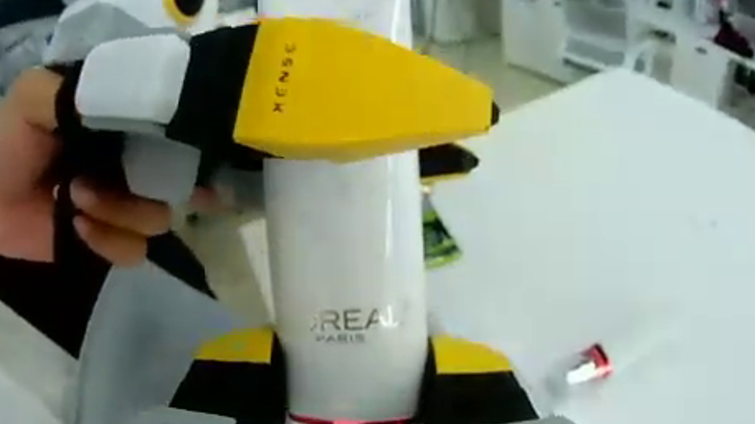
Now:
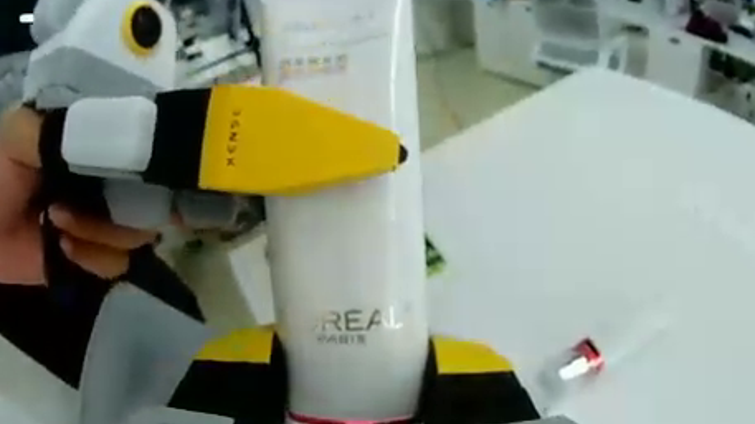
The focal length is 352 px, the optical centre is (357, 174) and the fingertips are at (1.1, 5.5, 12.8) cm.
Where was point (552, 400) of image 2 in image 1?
[555, 402]
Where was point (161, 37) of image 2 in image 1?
[203, 4]
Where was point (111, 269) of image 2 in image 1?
[127, 256]
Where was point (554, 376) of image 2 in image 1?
[560, 381]
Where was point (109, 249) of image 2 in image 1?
[128, 233]
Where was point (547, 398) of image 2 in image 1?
[550, 400]
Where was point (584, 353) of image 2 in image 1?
[592, 359]
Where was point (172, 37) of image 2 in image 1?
[214, 4]
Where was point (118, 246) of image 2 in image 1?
[136, 230]
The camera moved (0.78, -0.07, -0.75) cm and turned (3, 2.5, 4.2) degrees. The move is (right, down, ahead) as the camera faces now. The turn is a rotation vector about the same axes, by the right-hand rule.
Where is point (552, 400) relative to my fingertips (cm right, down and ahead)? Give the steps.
In image 1: (555, 402)
Lens distortion: too large to triangulate
Depth by eye ≈ 24.4 cm
Right of the camera ≈ 18.5 cm
Down from the camera ≈ 21.5 cm
Offset = (right, down, depth) − fingertips = (18.5, 21.5, 24.4) − (1.1, 5.5, 12.8) = (17.4, 16.0, 11.6) cm
Between the fingers? no
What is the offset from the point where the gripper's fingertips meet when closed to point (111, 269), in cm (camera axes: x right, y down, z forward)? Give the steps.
In image 1: (127, 256)
Lens distortion: too large to triangulate
Depth by eye ≈ 13.5 cm
Right of the camera ≈ -12.0 cm
Down from the camera ≈ 4.6 cm
Offset = (right, down, depth) − fingertips = (-12.0, 4.6, 13.5) − (1.1, 5.5, 12.8) = (-13.1, -0.9, 0.7) cm
Between the fingers? no
